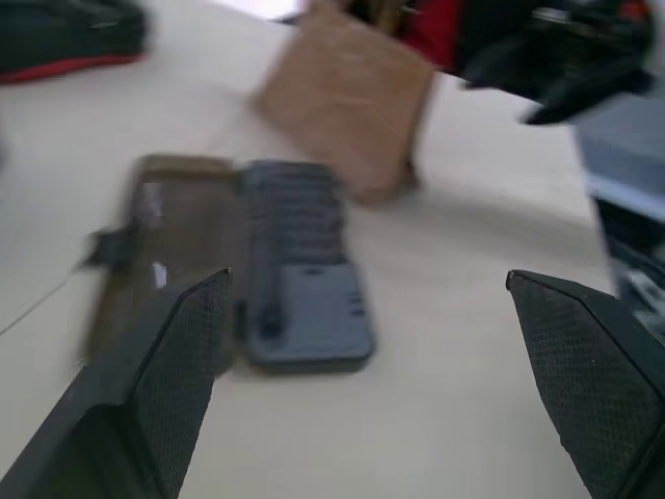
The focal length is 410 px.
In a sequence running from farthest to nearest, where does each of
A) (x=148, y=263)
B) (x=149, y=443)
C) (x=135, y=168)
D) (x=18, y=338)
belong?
(x=135, y=168) → (x=148, y=263) → (x=18, y=338) → (x=149, y=443)

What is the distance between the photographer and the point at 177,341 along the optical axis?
0.229 ft

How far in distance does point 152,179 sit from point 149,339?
0.305 m

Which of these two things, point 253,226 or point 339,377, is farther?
point 253,226

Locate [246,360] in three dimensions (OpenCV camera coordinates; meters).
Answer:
(-0.051, 0.065, 0.243)

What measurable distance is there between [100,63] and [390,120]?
345 millimetres

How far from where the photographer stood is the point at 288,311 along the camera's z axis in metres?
0.256

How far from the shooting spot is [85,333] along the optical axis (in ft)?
0.777

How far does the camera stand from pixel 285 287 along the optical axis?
26.9 centimetres

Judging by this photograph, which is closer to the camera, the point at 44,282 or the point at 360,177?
the point at 44,282

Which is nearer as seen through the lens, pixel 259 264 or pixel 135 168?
pixel 259 264

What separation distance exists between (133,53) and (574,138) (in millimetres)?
588

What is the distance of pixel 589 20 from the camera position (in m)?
0.282

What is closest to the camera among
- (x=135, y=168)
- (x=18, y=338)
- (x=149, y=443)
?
(x=149, y=443)

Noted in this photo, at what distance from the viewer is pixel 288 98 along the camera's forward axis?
0.433m

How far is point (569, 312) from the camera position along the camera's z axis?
76 millimetres

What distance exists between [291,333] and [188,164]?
192mm

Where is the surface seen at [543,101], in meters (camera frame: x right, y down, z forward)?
(0.157, -0.111, 0.301)

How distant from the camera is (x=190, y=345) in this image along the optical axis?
7.6cm

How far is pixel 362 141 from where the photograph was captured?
37.5 cm

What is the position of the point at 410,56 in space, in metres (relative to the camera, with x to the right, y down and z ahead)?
(0.066, -0.162, 0.340)

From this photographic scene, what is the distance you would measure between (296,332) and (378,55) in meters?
0.258
